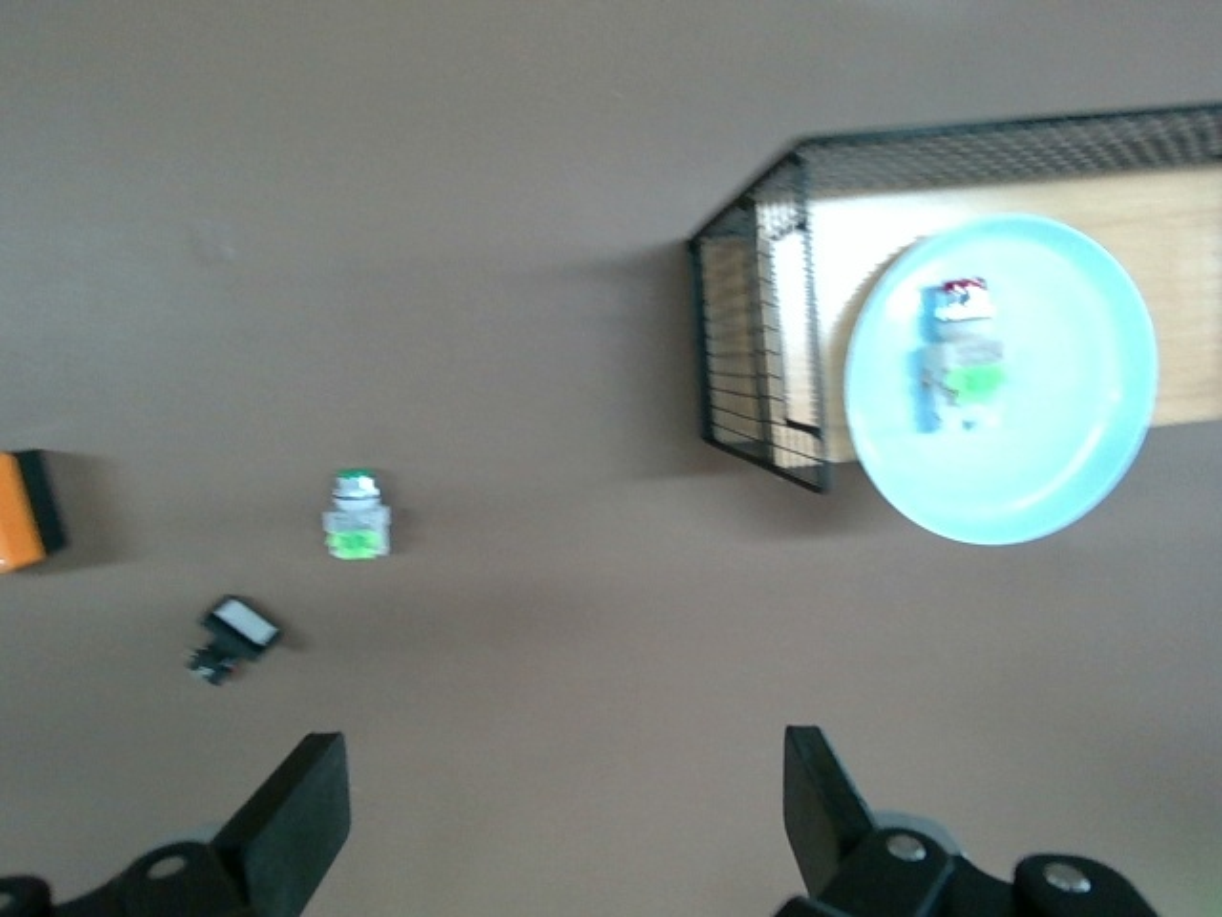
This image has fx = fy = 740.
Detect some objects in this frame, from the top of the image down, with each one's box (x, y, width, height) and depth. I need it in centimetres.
1. black wire basket: [687, 103, 535, 388]; 36.5 cm
2. light blue plate: [846, 214, 311, 330]; 43.7 cm
3. small clear bottle: [920, 277, 86, 155]; 40.3 cm
4. orange and black box: [0, 451, 67, 122]; 50.3 cm
5. small clear bottle: [323, 468, 68, 92]; 53.7 cm
6. small black object: [187, 596, 94, 90]; 53.7 cm

